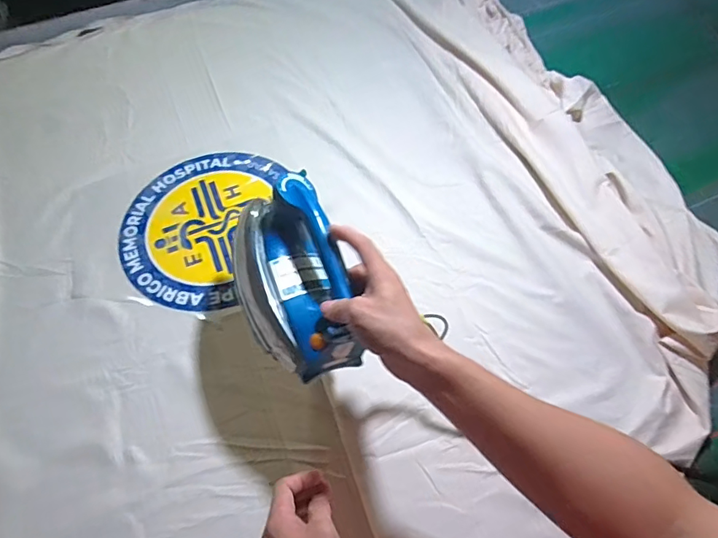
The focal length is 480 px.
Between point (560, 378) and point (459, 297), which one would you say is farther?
point (459, 297)

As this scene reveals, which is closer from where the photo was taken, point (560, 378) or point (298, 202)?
point (298, 202)

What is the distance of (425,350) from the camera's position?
1.310 feet

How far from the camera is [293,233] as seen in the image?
518mm

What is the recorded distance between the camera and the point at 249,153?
83.7 centimetres

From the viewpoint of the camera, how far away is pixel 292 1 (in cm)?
104.8

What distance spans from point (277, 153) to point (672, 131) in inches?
37.70

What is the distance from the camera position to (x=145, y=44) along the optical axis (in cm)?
100.5

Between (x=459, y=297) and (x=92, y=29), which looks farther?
(x=92, y=29)

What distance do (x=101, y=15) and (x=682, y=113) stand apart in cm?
134.7

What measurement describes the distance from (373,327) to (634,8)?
1.142 meters

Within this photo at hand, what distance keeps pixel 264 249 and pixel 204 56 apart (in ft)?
2.069

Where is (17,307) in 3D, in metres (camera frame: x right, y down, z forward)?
(-0.489, 0.055, 0.694)

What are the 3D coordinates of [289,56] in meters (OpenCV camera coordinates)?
(-0.139, -0.425, 0.958)

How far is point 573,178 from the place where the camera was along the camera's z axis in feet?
2.329

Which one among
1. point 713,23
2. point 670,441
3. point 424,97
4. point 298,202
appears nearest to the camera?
point 298,202

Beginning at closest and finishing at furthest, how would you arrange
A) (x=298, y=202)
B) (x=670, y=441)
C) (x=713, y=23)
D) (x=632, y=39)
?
(x=298, y=202), (x=670, y=441), (x=713, y=23), (x=632, y=39)

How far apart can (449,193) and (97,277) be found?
1.796ft

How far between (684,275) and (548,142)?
27.4cm

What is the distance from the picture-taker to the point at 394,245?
722 millimetres

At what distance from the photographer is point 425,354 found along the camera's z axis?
0.397 metres

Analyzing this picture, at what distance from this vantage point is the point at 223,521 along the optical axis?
541 millimetres

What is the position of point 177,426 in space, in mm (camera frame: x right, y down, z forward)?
(-223, 194, 595)
